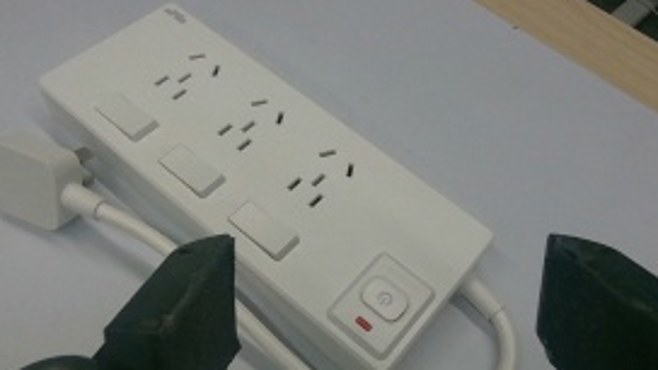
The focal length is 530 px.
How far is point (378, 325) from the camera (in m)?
0.20
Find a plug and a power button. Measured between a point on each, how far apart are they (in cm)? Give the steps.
Plug: pixel (32, 168), depth ≈ 21.6 cm
Power button: pixel (385, 298), depth ≈ 21.1 cm
Gap in the image plane ≈ 15.5 cm
Depth gap = 21.6 − 21.1 = 0.5 cm
Straight-line distance = √(gap in the image plane² + depth gap²) = √(15.5² + 0.5²) = 15.5 cm
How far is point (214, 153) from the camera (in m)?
0.24
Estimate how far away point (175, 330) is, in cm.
7.2
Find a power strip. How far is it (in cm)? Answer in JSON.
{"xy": [361, 247], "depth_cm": 22.3}
